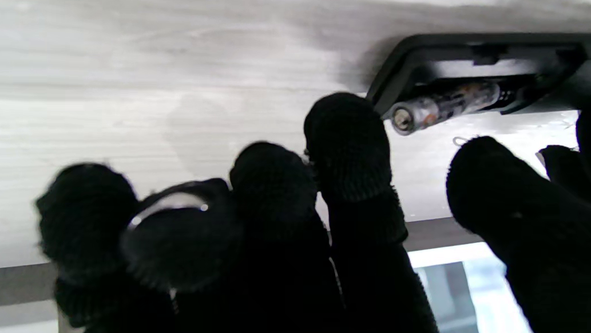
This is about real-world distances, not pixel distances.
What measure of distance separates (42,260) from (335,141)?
0.420 metres

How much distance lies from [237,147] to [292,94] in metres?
0.046

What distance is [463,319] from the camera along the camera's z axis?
50.8 centimetres

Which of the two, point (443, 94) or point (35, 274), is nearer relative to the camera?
point (443, 94)

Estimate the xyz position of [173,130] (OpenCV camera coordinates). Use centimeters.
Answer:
(-4.5, -1.4, 12.1)

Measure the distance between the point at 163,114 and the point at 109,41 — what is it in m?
0.035

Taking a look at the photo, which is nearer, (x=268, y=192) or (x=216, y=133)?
(x=268, y=192)

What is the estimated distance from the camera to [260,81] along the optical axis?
9.7 centimetres

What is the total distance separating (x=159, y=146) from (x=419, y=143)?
13.1 centimetres

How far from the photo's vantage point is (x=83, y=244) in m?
0.066

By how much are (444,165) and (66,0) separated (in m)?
0.221

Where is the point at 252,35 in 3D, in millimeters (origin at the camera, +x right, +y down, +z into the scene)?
(-11, -33, 79)

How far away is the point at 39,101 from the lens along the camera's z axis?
9.5 centimetres

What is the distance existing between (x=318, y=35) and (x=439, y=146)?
0.129 metres

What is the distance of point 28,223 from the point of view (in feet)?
0.694

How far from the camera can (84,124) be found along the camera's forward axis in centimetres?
11.0

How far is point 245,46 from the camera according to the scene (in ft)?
0.270

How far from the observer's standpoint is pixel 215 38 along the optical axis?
0.079m

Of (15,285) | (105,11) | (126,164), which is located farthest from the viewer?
(15,285)

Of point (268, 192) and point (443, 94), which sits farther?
point (443, 94)

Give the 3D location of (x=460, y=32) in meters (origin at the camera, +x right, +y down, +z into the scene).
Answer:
(0.048, -0.039, 0.086)

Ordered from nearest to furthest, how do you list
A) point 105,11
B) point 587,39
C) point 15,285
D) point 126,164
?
point 105,11 < point 587,39 < point 126,164 < point 15,285

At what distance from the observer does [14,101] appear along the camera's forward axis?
0.093 metres
